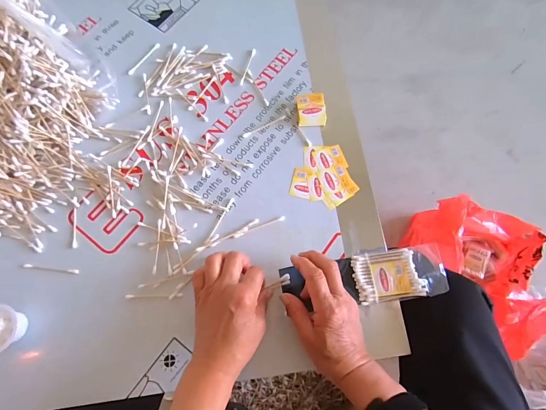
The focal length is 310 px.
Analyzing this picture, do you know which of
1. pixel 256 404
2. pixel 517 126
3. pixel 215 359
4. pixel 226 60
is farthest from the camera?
pixel 517 126

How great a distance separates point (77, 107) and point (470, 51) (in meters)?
1.220

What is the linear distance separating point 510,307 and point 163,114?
77.4cm

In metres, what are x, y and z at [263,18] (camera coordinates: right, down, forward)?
(-0.015, -0.321, 0.533)

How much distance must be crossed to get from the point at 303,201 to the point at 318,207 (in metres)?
0.023

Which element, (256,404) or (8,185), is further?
(256,404)

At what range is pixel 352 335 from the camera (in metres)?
0.341

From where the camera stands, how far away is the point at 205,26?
526 mm

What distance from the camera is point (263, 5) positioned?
0.544 m

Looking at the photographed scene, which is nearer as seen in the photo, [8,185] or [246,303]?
[246,303]

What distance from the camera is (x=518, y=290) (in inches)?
26.10

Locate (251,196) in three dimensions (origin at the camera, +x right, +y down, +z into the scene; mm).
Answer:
(-30, -12, 440)

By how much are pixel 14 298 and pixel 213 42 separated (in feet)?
1.537

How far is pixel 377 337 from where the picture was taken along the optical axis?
1.242ft

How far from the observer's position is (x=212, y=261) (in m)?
0.358

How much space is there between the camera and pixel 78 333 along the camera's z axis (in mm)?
400

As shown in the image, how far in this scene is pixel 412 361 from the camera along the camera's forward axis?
366 mm

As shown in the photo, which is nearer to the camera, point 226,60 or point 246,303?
point 246,303

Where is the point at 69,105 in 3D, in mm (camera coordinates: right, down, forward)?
(-288, -141, 446)

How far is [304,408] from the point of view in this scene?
70.2 centimetres

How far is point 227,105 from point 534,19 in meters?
1.249

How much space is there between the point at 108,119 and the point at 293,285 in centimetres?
37.2

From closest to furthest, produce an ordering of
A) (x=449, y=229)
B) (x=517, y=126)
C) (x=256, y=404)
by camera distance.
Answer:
(x=449, y=229)
(x=256, y=404)
(x=517, y=126)
